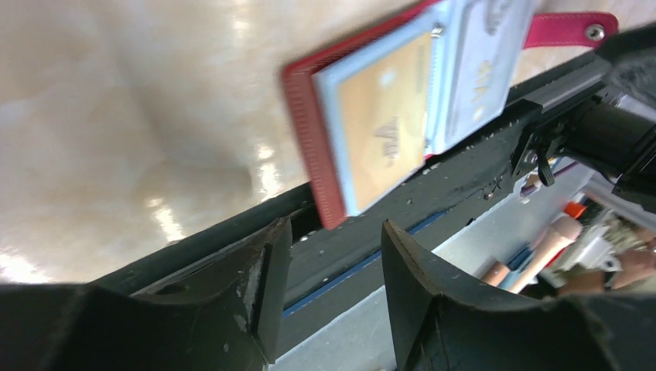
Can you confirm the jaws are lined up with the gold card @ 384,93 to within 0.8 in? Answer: no
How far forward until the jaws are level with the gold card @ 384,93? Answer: The forward distance from the fingertips along the approach axis to the gold card @ 384,93 is 1.8 in.
